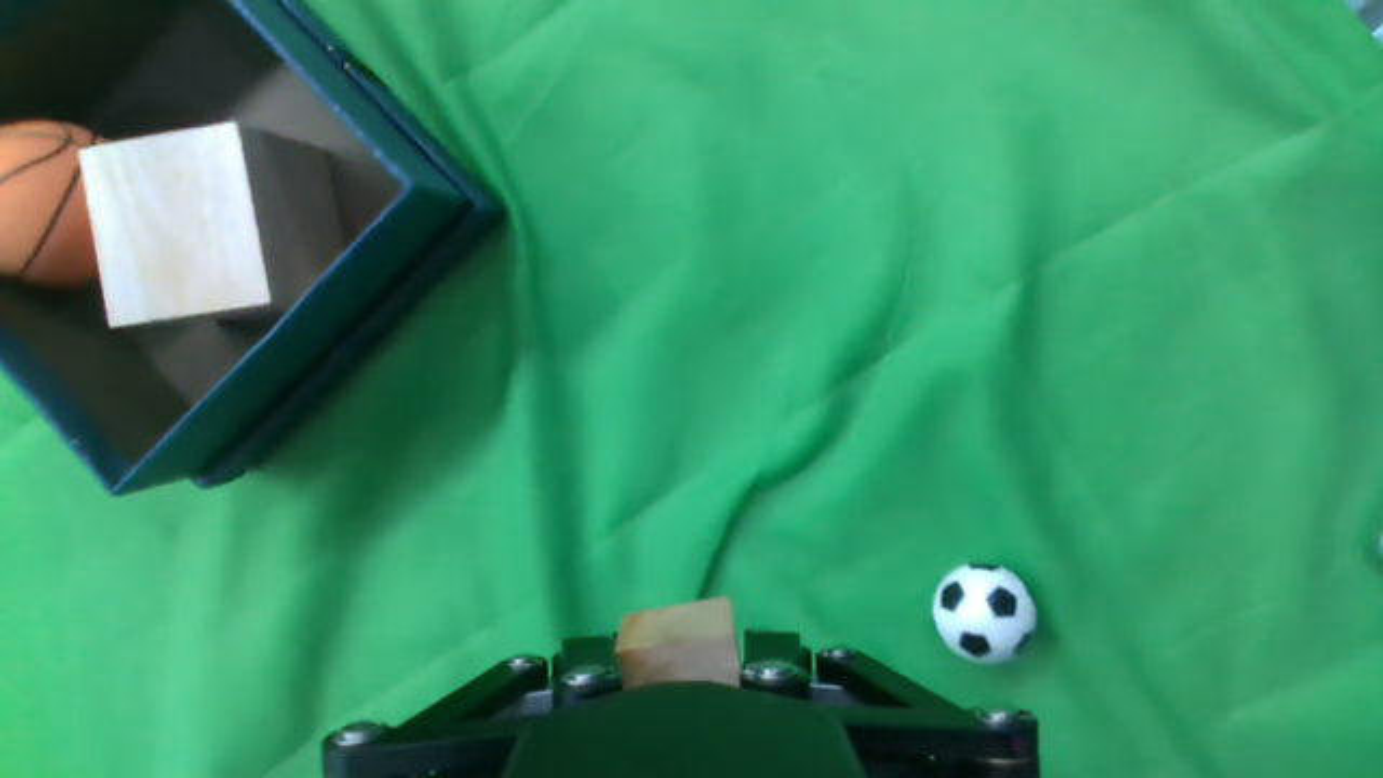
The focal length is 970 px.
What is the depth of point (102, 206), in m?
0.325
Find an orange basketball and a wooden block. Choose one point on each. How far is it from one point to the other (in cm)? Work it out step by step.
Orange basketball: pixel (46, 225), depth ≈ 33.5 cm
Wooden block: pixel (208, 195), depth ≈ 32.0 cm
Difference across the image ≈ 6.3 cm
Depth difference = 33.5 - 32.0 = 1.5 cm
Straight-line distance = √(difference across the image² + depth difference²) = √(6.3² + 1.5²) = 6.5 cm
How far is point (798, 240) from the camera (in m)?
0.365
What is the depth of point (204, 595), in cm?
40.1
